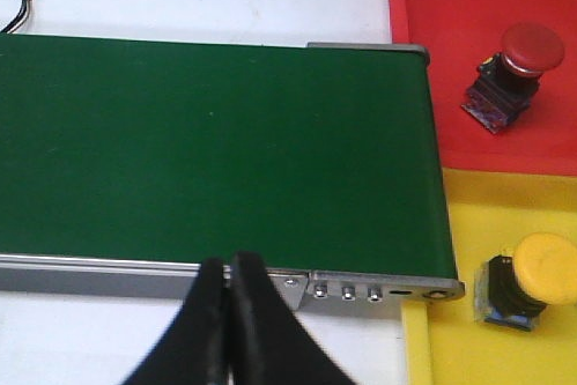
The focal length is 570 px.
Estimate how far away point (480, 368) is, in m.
0.34
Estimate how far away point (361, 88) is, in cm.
35.4
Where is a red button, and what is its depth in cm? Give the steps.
Location: (532, 47)
Edge pixels: (520, 23), (544, 72)
Apparent size = √((544 − 520)² + (72 − 23)²) = 55 px
Actual size ≈ 3.6 cm
Depth = focal length × actual size / apparent size = 570 × 3.6 / 55 = 37.3 cm
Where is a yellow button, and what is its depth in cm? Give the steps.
Location: (549, 265)
Edge pixels: (552, 234), (552, 303)
Apparent size = 303 − 234 = 69 px
Actual size ≈ 3.5 cm
Depth = focal length × actual size / apparent size = 570 × 3.5 / 69 = 28.9 cm
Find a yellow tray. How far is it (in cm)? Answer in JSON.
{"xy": [503, 380], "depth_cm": 33.2}
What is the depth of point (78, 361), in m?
0.34
